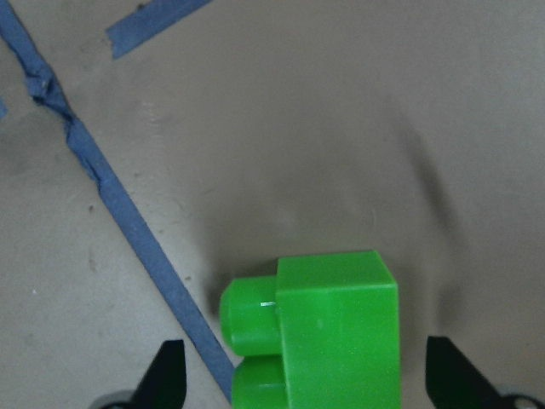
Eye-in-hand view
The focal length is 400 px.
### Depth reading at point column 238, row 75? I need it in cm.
Estimated at 13.8 centimeters.

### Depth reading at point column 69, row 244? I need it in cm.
Estimated at 15.5 centimeters.

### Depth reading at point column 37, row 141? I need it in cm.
Estimated at 14.6 centimeters.

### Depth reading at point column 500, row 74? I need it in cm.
Estimated at 13.4 centimeters.

